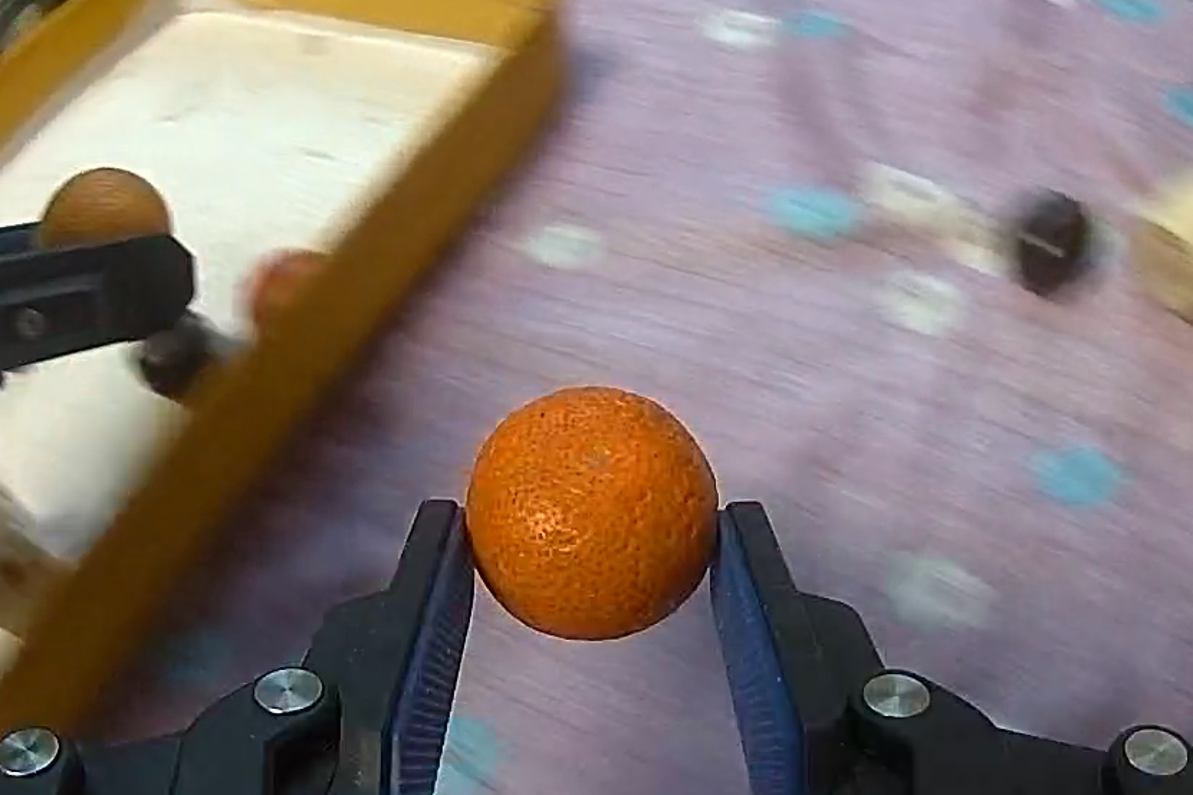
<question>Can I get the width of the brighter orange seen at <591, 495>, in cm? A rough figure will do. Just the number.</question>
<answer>3</answer>
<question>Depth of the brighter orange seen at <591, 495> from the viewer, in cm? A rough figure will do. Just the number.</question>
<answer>11</answer>
